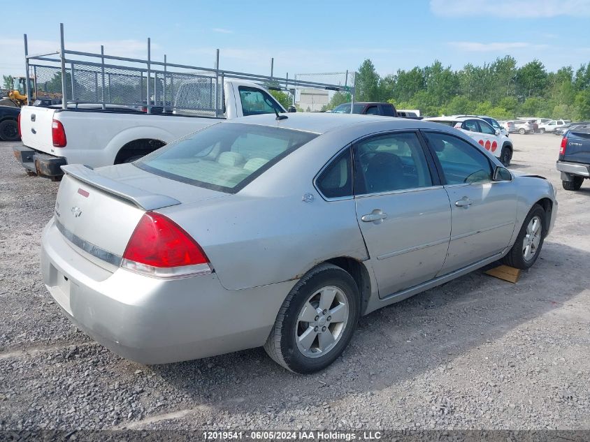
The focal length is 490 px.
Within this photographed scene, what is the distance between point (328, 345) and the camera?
312 centimetres

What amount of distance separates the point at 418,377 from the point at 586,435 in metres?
0.93

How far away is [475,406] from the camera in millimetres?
2837

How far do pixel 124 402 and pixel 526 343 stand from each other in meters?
2.81

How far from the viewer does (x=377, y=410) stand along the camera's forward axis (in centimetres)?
276

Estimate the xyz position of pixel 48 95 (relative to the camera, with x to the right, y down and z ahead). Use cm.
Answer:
(-456, -233, 909)

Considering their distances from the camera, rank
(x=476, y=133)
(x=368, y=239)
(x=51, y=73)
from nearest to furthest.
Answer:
(x=368, y=239) → (x=51, y=73) → (x=476, y=133)

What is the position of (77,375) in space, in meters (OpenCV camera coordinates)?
(-1.29, 0.92, 2.91)

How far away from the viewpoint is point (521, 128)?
48.4 metres

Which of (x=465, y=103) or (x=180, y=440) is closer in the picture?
(x=180, y=440)

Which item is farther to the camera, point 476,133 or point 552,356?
point 476,133

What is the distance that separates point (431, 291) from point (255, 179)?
7.92ft

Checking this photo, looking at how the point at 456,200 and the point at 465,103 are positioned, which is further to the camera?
the point at 465,103

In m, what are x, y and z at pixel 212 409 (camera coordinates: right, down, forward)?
(-0.45, 1.04, 2.69)

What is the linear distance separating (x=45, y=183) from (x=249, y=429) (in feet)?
25.5

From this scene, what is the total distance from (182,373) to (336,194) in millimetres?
1463

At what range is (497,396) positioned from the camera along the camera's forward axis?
295 cm

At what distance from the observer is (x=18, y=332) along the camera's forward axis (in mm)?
3365

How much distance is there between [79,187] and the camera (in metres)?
2.98

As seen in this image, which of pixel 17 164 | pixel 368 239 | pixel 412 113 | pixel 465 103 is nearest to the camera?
pixel 368 239

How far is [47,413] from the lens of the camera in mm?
2560

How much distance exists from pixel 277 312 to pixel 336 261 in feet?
1.90

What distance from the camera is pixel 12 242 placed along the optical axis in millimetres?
5295
